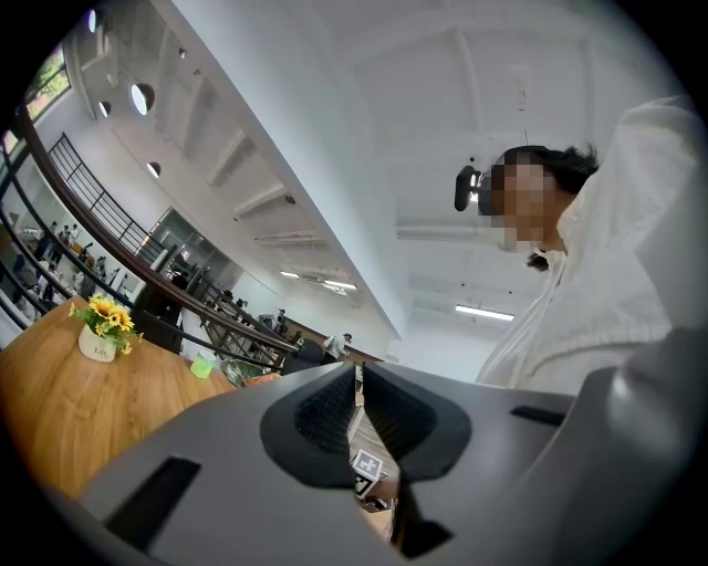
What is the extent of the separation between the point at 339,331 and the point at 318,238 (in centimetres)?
317.0

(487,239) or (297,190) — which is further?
(487,239)

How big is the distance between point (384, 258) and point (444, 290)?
2104 millimetres

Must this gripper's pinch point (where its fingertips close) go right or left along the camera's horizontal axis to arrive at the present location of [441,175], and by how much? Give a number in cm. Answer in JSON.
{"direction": "right", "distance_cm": 119.5}

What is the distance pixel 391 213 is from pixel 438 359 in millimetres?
3798

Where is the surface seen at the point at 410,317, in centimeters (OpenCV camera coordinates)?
(165.8, 110.1, 486.5)

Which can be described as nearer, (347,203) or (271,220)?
(347,203)

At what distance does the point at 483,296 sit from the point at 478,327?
1.075 meters

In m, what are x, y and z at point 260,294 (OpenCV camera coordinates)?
(-4.040, 0.549, 6.474)

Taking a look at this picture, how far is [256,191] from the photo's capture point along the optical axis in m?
3.915

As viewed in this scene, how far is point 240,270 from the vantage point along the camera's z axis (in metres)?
5.954

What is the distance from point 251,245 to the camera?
609.4 centimetres

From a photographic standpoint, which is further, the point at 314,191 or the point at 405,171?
the point at 405,171

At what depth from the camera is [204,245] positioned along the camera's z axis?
466.6 centimetres

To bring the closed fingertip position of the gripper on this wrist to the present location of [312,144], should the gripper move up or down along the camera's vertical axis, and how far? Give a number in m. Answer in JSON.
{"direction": "up", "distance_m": 1.295}

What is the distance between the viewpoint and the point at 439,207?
2387 millimetres

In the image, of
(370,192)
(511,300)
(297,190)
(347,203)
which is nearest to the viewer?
(297,190)

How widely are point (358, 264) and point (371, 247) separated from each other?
39.4cm

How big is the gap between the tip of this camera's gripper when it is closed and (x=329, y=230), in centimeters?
166.2

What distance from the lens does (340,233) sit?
68.43 inches

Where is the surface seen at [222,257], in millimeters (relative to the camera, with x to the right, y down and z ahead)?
(-5049, -935, 5309)

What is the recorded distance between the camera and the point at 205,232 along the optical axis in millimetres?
4545

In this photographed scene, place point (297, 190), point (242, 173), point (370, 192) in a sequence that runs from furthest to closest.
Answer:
point (242, 173), point (370, 192), point (297, 190)

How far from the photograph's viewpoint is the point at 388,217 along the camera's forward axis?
268.6cm

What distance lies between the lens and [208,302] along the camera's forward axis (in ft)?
12.271

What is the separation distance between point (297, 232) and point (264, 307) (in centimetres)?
388.7

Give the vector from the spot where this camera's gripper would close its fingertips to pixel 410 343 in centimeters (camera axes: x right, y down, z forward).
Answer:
(155.2, 171.1, 437.0)
